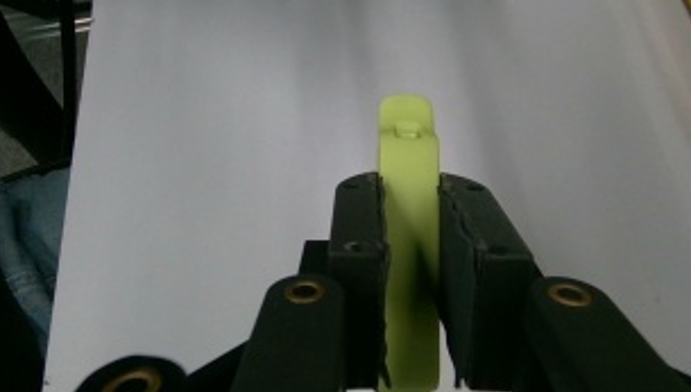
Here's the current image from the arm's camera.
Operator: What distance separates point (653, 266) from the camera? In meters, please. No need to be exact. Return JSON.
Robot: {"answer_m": 0.20}
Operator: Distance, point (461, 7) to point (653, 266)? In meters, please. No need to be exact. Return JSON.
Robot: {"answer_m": 0.16}
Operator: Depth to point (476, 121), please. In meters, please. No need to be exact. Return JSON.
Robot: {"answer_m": 0.23}
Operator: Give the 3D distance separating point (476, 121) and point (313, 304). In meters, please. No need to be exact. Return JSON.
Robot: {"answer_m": 0.18}
